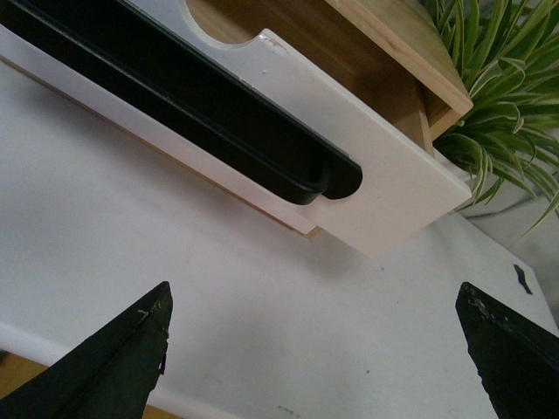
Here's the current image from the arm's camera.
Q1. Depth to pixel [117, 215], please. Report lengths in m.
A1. 0.283 m.

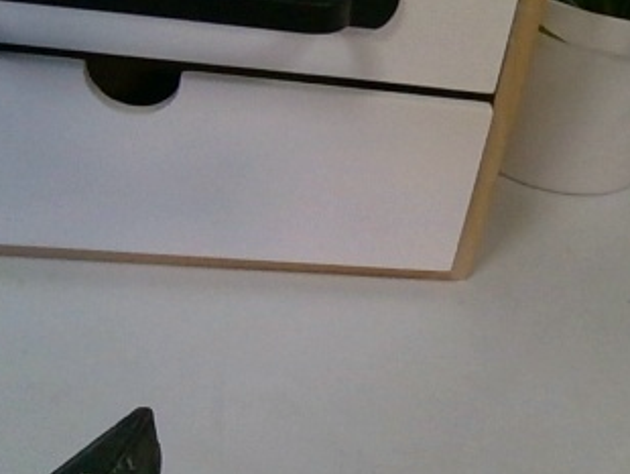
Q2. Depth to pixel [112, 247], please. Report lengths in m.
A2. 0.417 m.

